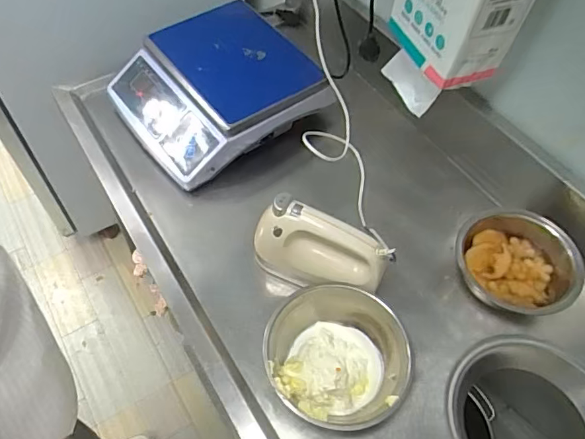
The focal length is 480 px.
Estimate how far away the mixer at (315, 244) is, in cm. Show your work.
Opposite edges: (257, 223), (381, 281)
Physical span ~ 19.8 cm
Span in pixels = sqrt((381 - 257)**2 + (281 - 223)**2) = 137 px
Depth = focal length * physical span / span in pixels = 480 * 19.8 / 137 = 69.4 cm
